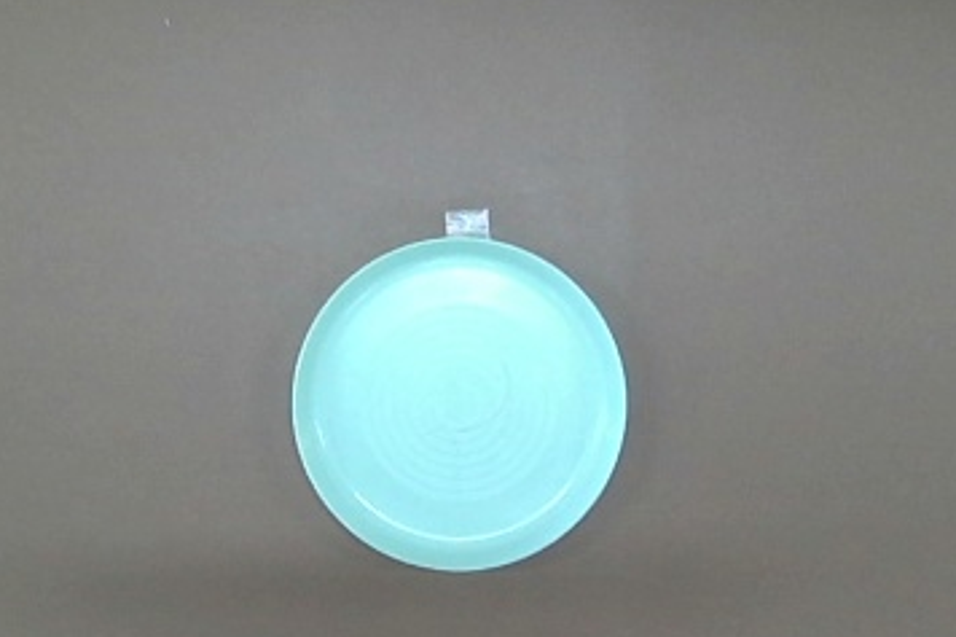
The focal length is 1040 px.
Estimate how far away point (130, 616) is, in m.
0.59
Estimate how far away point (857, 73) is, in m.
0.59
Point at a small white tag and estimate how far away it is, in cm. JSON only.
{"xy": [457, 221], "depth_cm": 59.1}
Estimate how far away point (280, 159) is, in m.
0.59
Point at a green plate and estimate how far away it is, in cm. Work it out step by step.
Location: (457, 374)
Edges: (459, 237), (459, 571)
Apparent size = 571 − 237 = 334 px
Actual size ≈ 18.7 cm
Distance from the camera = focal length × actual size ÷ apparent size = 1040 × 18.7 ÷ 334 = 58.2 cm
